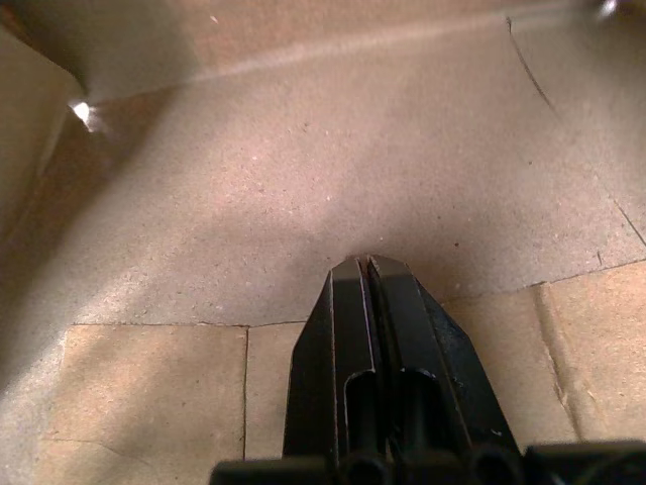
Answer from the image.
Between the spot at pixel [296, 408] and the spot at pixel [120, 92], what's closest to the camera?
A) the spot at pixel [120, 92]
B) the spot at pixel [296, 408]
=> B) the spot at pixel [296, 408]
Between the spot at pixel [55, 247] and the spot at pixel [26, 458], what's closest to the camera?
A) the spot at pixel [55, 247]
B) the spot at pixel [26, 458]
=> B) the spot at pixel [26, 458]
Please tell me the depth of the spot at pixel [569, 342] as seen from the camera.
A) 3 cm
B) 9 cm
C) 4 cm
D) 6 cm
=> B) 9 cm
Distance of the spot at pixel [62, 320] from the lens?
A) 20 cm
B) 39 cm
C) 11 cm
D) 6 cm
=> C) 11 cm
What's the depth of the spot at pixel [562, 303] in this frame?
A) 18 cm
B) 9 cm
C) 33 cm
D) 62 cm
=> B) 9 cm
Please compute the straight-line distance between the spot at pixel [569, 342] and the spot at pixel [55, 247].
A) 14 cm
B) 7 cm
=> A) 14 cm
